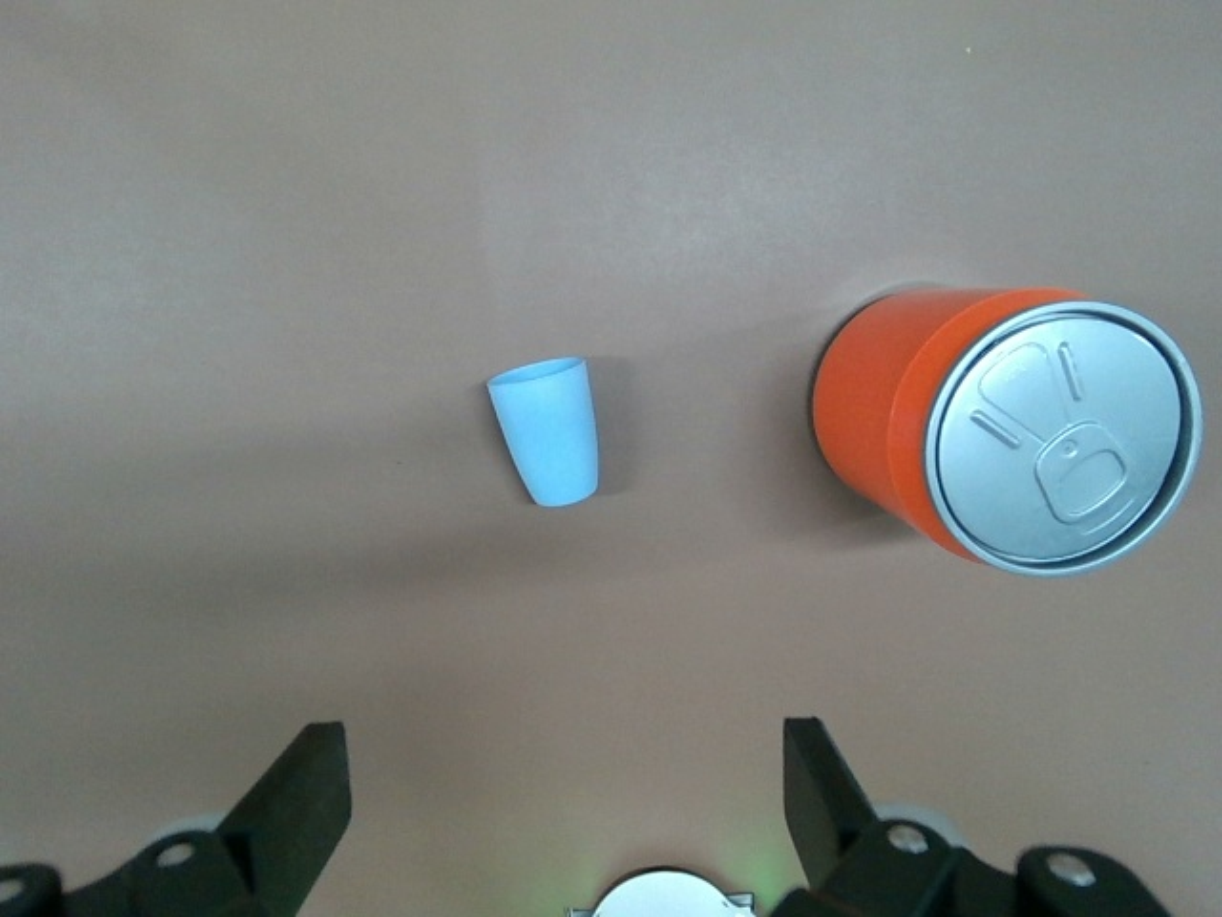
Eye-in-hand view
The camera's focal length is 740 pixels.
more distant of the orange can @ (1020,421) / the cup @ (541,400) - The cup
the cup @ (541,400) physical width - 7.1 cm
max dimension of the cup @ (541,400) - 12.1 cm
